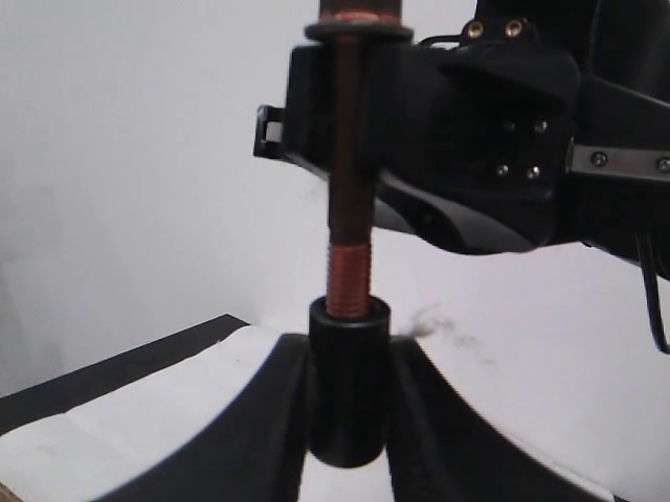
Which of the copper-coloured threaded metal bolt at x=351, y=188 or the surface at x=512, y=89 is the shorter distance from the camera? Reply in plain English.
Should be the copper-coloured threaded metal bolt at x=351, y=188.
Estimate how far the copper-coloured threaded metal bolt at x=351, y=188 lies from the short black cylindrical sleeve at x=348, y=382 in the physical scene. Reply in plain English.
approx 3.9 centimeters
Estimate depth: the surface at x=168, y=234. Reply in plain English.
It's 93.1 centimeters away.
